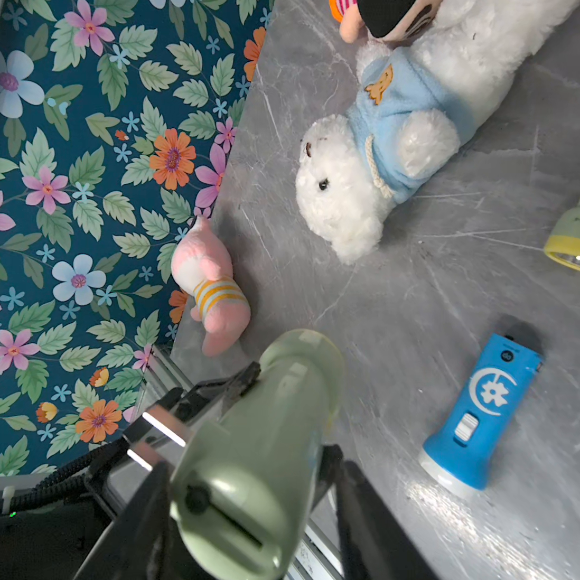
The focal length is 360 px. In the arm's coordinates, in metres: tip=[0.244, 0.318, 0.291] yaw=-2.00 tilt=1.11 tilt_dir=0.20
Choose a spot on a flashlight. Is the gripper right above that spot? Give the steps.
Flashlight: at (260, 454)
Going straight down, the gripper lands at: (534, 442)
Offset right in the picture ≈ 0.001 m
Offset up in the picture ≈ 0.006 m, after correcting for the viewing angle (in raw pixels, the point is below the landing spot)
Picture right, in the arm's axes = (cos(yaw), sin(yaw)) = (cos(-2.00), sin(-2.00)) = (-0.416, -0.909)
Picture up, in the arm's axes = (-sin(yaw), cos(yaw)) = (0.909, -0.416)
Move = offset right × picture right + offset up × picture up = 0.001 × (-0.416, -0.909) + 0.006 × (0.909, -0.416) = (0.005, -0.003) m
Target = tip + move = (0.244, 0.318) + (0.005, -0.003) = (0.249, 0.315) m
Distance to move = √(0.005² + (-0.003)²) = 0.006 m
Lined up (within 0.02 m)? 0.006 < 0.02, so yes
